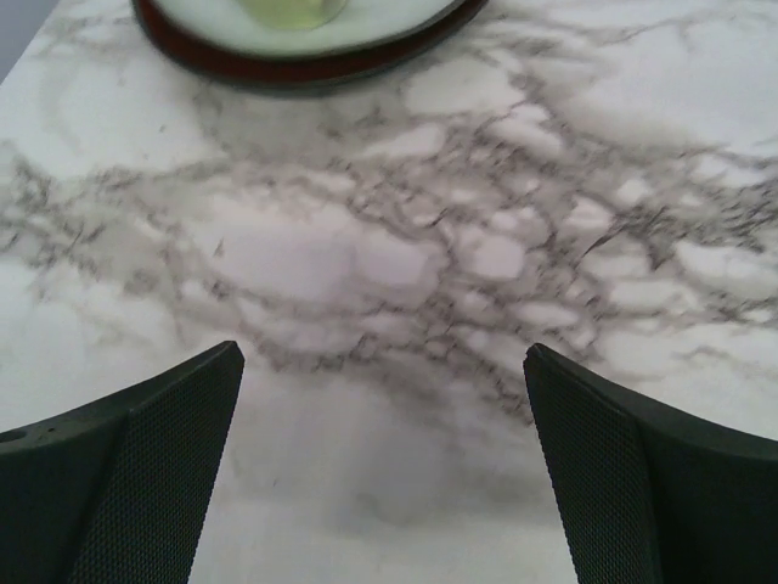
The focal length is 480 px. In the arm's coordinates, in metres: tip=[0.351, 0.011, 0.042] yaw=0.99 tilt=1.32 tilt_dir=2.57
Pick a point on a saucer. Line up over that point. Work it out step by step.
Saucer: at (304, 73)
Going straight down, the gripper lands at: (378, 379)
Error right in the image ≈ -0.032 m
Error up in the image ≈ 0.138 m
Image right, in the arm's axes = (cos(yaw), sin(yaw)) = (cos(0.99), sin(0.99)) = (0.549, 0.836)
Image up, in the arm's axes = (-sin(yaw), cos(yaw)) = (-0.836, 0.549)
Move = error right * image right + error up * image up = -0.032 * (0.549, 0.836) + 0.138 * (-0.836, 0.549) = (-0.133, 0.049) m
Goal = tip + move = (0.351, 0.011) + (-0.133, 0.049) = (0.218, 0.060) m
Distance to move = sqrt((-0.133)^2 + 0.049^2) = 0.142 m
Lined up to begin with (within 0.02 m)? 0.142 >= 0.02, so no
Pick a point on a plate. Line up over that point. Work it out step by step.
Plate: at (368, 23)
Going straight down, the gripper lands at: (378, 379)
Error right in the image ≈ -0.003 m
Error up in the image ≈ 0.173 m
Image right, in the arm's axes = (cos(yaw), sin(yaw)) = (cos(0.99), sin(0.99)) = (0.549, 0.836)
Image up, in the arm's axes = (-sin(yaw), cos(yaw)) = (-0.836, 0.549)
Move = error right * image right + error up * image up = -0.003 * (0.549, 0.836) + 0.173 * (-0.836, 0.549) = (-0.146, 0.092) m
Goal = tip + move = (0.351, 0.011) + (-0.146, 0.092) = (0.205, 0.103) m
Distance to move = sqrt((-0.146)^2 + 0.092^2) = 0.173 m
Lined up to begin with (within 0.02 m)? 0.173 >= 0.02, so no
